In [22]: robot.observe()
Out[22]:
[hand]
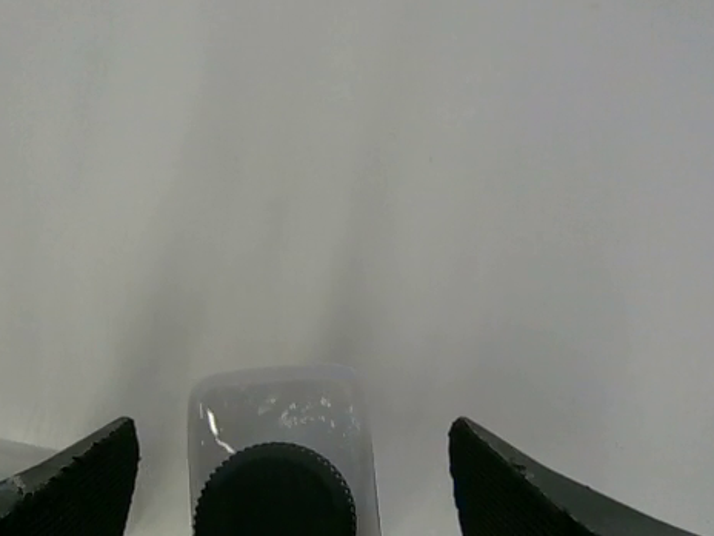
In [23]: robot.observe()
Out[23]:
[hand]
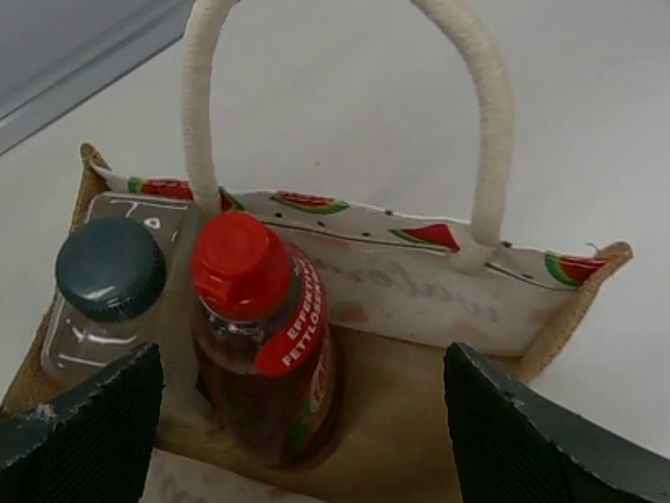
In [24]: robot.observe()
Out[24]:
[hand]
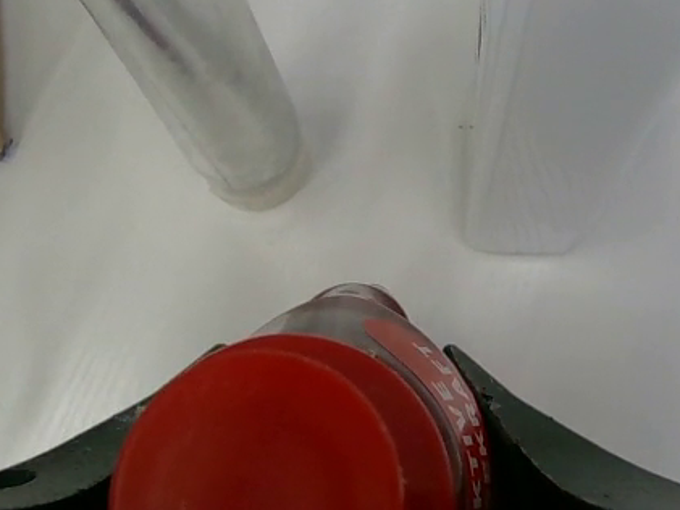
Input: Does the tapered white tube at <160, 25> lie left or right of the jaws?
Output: Left
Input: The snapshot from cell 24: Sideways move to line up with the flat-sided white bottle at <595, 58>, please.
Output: 0.06 meters to the right
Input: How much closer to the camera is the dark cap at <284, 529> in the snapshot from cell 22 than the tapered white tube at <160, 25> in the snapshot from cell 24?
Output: 0.04 meters
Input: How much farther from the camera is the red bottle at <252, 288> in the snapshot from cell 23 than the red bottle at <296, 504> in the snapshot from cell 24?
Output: 0.13 meters
